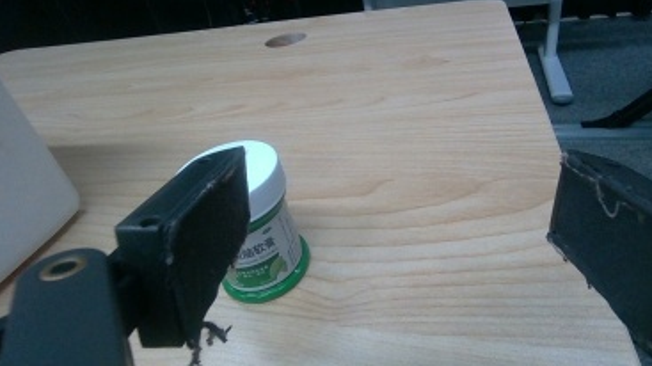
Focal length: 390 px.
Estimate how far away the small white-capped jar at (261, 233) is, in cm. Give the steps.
True size ≈ 6.4 cm
Opposite edges: (249, 141), (270, 298)
Size in pixels = √((270 − 249)² + (298 − 141)²) = 158 px
Depth = focal length × true size ÷ size in pixels = 390 × 6.4 ÷ 158 = 15.8 cm
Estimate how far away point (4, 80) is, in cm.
50.1
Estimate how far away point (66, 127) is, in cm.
34.0
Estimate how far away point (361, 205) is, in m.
0.20
